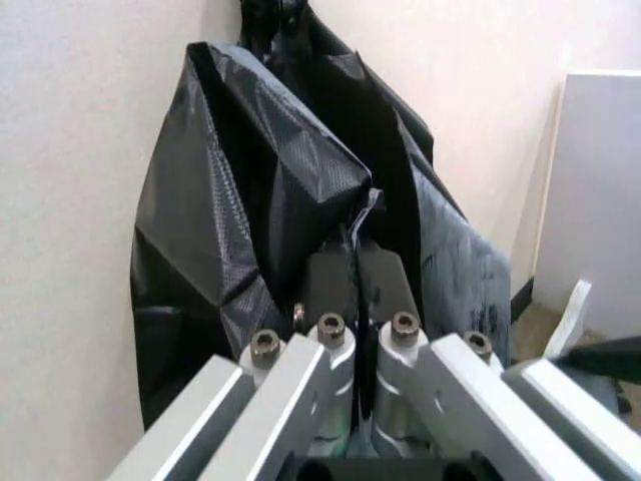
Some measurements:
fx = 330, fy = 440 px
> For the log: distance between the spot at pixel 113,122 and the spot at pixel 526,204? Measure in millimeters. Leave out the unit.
739
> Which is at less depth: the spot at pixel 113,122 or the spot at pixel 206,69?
spot at pixel 206,69
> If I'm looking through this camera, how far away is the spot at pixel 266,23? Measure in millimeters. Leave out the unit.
244
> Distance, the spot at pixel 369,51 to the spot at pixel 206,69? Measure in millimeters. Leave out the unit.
266
